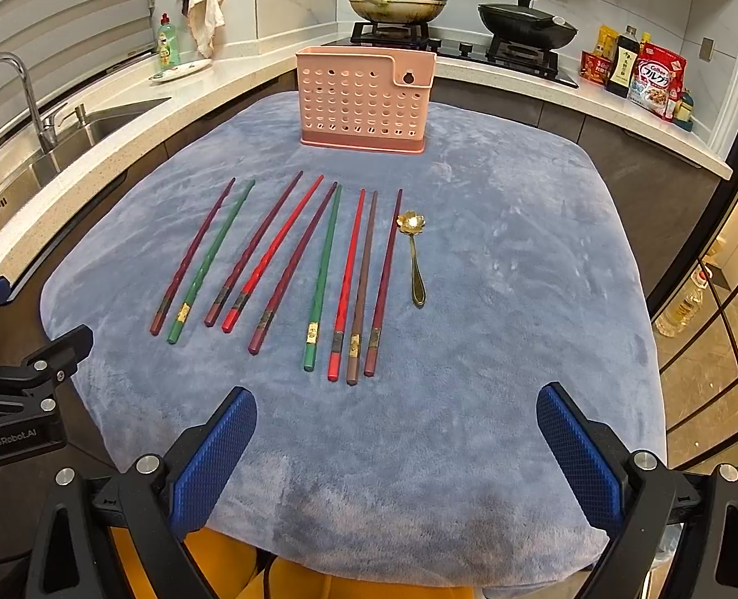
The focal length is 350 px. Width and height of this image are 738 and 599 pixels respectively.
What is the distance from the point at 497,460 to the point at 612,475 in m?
0.16

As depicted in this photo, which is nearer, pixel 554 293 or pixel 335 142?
pixel 554 293

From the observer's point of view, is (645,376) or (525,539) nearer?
(525,539)

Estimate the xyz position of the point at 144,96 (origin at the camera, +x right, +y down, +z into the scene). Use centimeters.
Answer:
(-59.4, -51.3, 63.9)

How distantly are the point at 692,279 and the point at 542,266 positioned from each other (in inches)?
46.34

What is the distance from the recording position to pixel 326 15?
41.05 inches

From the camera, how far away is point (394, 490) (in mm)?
194

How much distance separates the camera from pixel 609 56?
2.734 ft

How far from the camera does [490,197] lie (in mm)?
397

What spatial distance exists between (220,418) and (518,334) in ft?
0.80

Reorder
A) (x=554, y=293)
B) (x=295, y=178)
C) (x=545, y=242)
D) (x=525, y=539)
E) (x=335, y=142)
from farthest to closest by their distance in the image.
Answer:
1. (x=335, y=142)
2. (x=295, y=178)
3. (x=545, y=242)
4. (x=554, y=293)
5. (x=525, y=539)

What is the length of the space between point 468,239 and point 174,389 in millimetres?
306

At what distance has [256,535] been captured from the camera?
7.05 inches

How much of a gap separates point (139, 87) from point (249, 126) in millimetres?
653

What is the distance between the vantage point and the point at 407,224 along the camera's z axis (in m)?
0.35

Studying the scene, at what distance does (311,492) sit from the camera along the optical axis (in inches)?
7.61

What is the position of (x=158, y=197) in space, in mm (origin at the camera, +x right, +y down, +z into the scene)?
(-292, -137, 398)

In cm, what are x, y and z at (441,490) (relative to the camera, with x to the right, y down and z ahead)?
(4.4, 12.2, 19.3)

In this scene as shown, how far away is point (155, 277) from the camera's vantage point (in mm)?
305

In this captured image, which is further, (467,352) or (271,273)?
(271,273)

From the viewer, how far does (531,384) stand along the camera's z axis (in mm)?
241

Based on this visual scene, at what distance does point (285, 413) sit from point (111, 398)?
0.526 ft

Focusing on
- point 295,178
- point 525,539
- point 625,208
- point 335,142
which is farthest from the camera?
point 625,208
